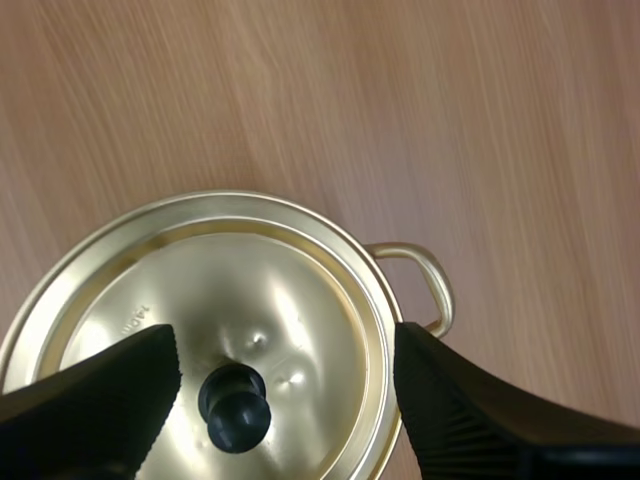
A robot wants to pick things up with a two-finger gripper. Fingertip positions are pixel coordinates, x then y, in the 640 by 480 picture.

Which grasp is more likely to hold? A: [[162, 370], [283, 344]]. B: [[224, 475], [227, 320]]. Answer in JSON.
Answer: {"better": "B", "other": "slips"}

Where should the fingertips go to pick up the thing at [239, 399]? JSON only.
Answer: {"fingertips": [[170, 413], [288, 384]]}

